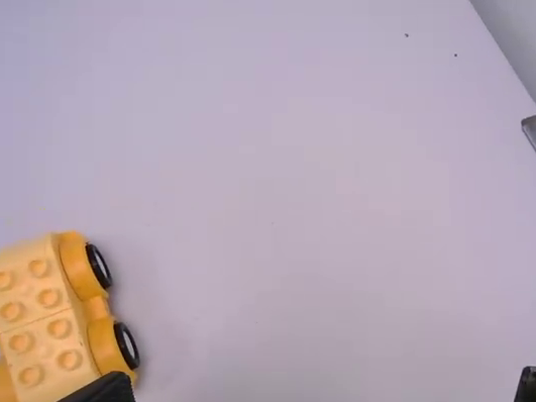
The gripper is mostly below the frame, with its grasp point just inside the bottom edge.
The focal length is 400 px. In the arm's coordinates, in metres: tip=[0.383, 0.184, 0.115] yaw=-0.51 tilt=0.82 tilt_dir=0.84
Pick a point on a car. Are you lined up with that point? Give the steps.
Car: at (61, 337)
Spot straight below the gripper: (266, 388)
Gap right in the picture ≈ -0.102 m
Gap up in the picture ≈ 0.023 m
Picture right, in the arm's axes = (cos(yaw), sin(yaw)) = (cos(-0.51), sin(-0.51)) = (0.873, -0.488)
Picture up, in the arm's axes = (-sin(yaw), cos(yaw)) = (0.488, 0.873)
Move = gap right × picture right + gap up × picture up = -0.102 × (0.873, -0.488) + 0.023 × (0.488, 0.873) = (-0.078, 0.070) m
Goal = tip + move = (0.383, 0.184) + (-0.078, 0.070) = (0.305, 0.254) m
Distance to move = √((-0.078)² + 0.070²) = 0.105 m
Lined up (within 0.02 m)? 0.105 ≥ 0.02, so no
